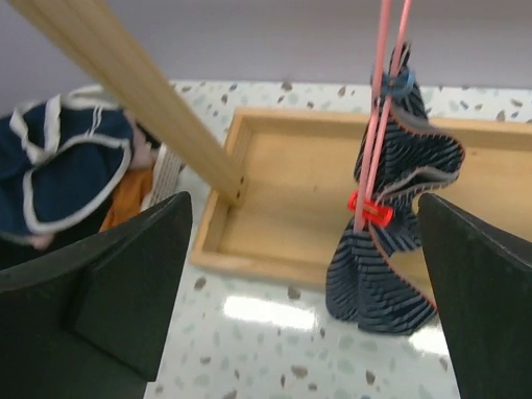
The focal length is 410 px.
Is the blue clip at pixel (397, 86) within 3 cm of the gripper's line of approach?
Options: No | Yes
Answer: No
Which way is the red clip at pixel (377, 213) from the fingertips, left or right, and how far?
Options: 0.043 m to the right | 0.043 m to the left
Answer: 0.043 m to the right
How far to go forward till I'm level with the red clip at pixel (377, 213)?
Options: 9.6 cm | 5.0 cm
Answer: 5.0 cm
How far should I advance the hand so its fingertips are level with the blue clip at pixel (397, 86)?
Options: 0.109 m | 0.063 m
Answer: 0.109 m
